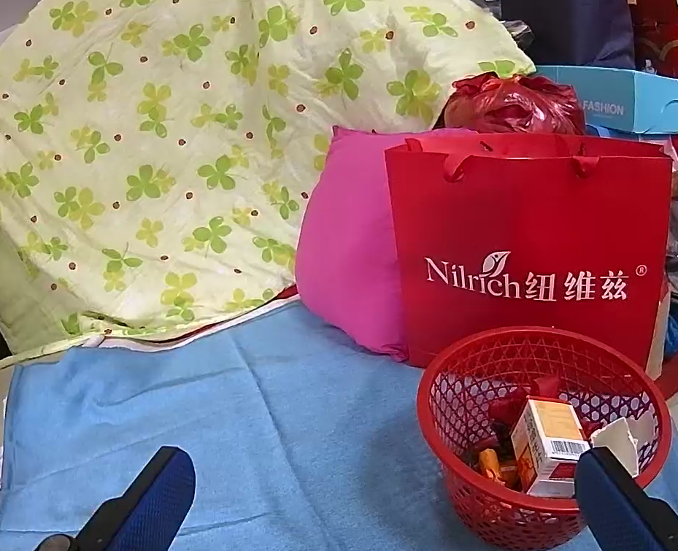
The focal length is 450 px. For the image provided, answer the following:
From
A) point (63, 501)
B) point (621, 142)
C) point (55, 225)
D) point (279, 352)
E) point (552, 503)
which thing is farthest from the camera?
point (55, 225)

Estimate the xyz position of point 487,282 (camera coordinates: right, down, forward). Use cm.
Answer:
(17.5, 0.7, 50.9)

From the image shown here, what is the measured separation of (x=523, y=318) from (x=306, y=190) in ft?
2.283

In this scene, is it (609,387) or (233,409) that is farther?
(233,409)

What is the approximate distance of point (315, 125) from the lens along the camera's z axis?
0.971 meters

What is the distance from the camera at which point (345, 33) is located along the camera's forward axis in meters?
0.828

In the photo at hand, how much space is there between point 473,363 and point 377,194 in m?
0.336

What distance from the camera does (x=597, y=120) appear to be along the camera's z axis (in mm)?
661

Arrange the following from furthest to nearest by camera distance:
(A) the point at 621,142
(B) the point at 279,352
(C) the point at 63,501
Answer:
(B) the point at 279,352 > (C) the point at 63,501 > (A) the point at 621,142

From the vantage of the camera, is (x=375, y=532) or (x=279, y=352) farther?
(x=279, y=352)

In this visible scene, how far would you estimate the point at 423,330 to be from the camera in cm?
62.1

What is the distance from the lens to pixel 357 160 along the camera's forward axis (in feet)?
2.626

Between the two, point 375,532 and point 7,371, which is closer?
point 375,532

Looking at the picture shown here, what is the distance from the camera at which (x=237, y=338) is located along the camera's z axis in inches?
34.79

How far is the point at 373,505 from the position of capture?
0.443 metres

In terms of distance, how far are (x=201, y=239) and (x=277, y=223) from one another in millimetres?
204

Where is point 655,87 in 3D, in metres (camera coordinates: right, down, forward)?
(0.532, -0.346, 0.586)

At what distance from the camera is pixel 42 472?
0.583m

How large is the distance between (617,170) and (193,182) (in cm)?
100.9

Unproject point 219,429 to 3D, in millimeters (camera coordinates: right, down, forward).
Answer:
(-181, 223, 619)

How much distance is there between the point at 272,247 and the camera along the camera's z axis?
44.79 inches

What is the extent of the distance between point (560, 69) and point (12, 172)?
130.4 centimetres

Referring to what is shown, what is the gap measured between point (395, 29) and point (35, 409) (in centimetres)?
100.1
